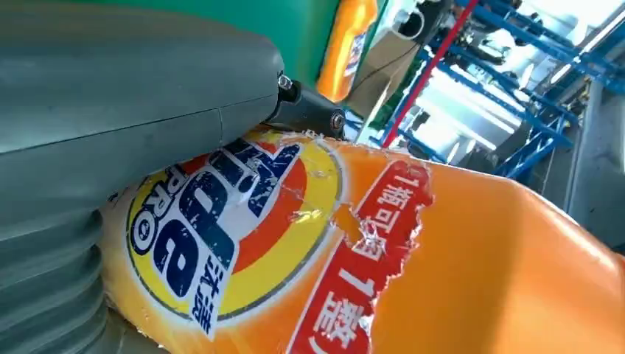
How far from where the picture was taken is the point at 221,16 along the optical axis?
352 mm
